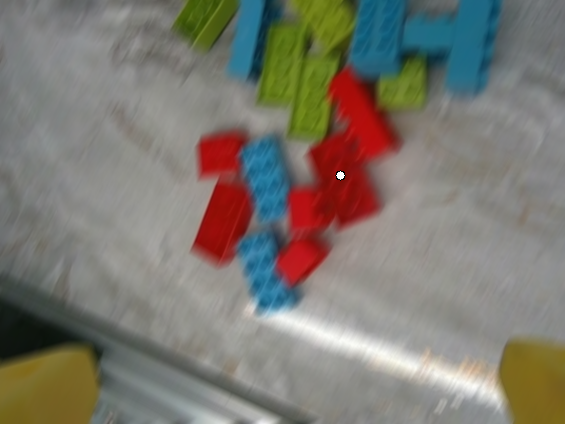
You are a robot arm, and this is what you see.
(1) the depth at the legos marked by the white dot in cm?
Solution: 29.9 cm or so.
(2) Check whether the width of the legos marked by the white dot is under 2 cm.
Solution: No.
